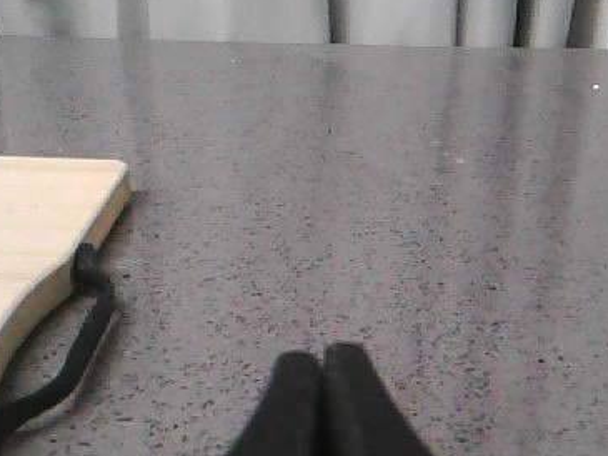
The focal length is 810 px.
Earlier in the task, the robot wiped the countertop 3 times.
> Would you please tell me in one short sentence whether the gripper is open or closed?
The gripper is closed.
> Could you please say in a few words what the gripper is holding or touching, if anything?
Nothing at all
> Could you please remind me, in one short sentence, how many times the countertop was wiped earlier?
The countertop was wiped 3 times.
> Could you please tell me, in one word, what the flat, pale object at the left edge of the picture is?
Board
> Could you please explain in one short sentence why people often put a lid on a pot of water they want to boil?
A lid keeps heat in, so the water boils sooner.
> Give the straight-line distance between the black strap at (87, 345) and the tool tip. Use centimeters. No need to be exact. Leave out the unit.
17
